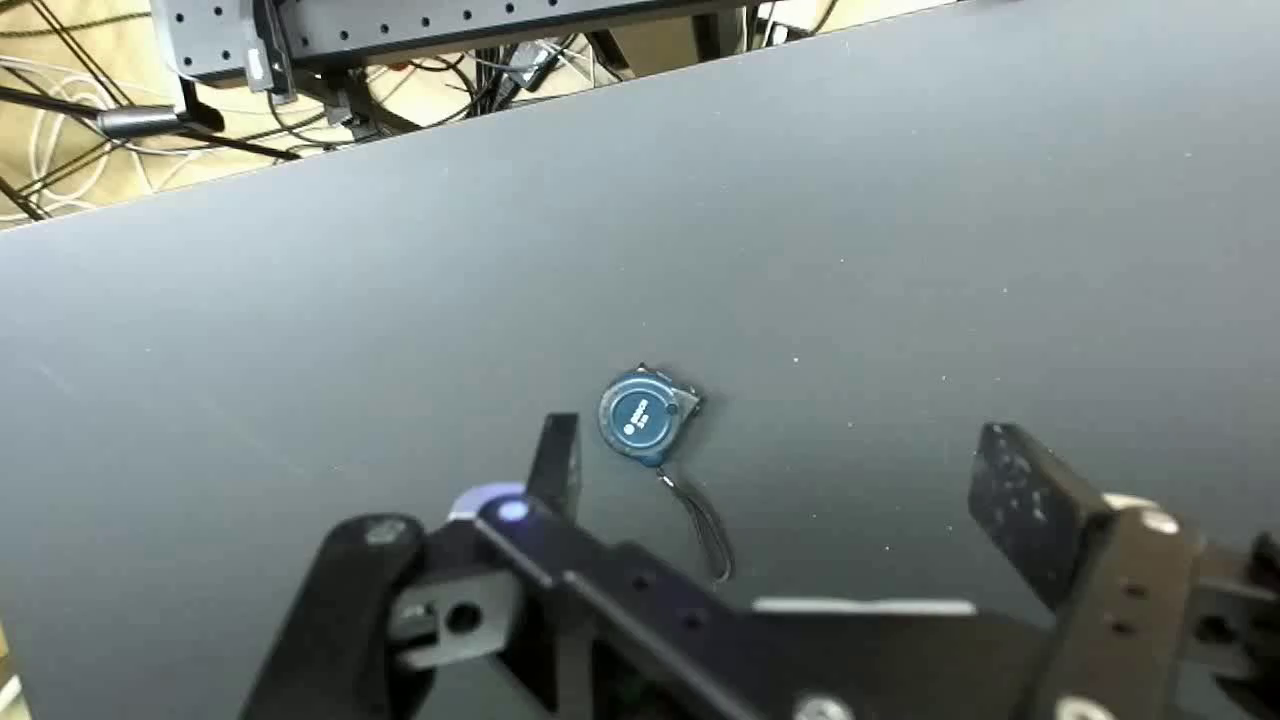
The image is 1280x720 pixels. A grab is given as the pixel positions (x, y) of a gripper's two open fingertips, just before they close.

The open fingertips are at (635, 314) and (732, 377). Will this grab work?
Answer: No

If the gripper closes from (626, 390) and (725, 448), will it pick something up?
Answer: No

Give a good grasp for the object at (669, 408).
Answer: [[598, 379], [695, 437]]

